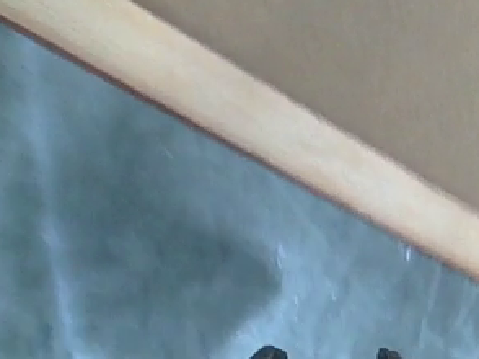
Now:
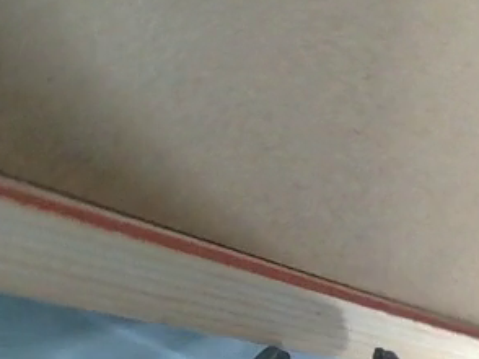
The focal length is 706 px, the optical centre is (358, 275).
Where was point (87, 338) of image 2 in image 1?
out of view
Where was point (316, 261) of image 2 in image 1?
out of view
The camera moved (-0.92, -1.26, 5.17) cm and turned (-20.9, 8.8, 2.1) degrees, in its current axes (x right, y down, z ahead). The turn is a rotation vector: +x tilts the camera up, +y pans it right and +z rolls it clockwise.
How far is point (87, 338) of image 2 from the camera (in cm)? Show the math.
Same point in image 1: out of view, so can't triangulate
Estimated depth ≈ 14.1 cm
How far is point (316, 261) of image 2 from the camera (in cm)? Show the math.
Same point in image 1: out of view, so can't triangulate
Estimated depth ≈ 15.2 cm
